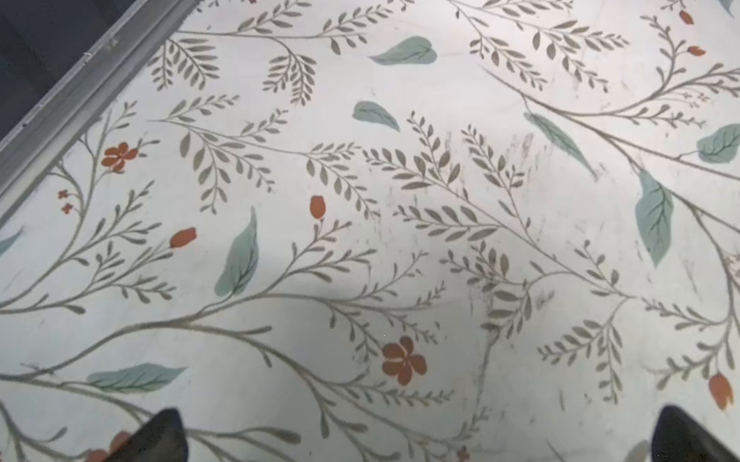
**Question:** Depth estimate for the spot at pixel (404, 54), please. (in cm)
**Answer:** roughly 22.0 centimeters

**Question:** Please tell me the depth of the spot at pixel (194, 27) as seen from the camera. (in cm)
**Answer:** roughly 23.2 centimeters

**Question:** Estimate the distance that separates the spot at pixel (723, 14) and the spot at pixel (194, 27). (in cm)
**Answer:** roughly 27.8 centimeters

**Question:** Of the two, the spot at pixel (49, 74) and the spot at pixel (630, 329), which one is farther back?
**Answer:** the spot at pixel (49, 74)

**Question:** Find the distance between the spot at pixel (645, 189) and the camera. (in cm)
**Answer:** roughly 18.5 centimeters

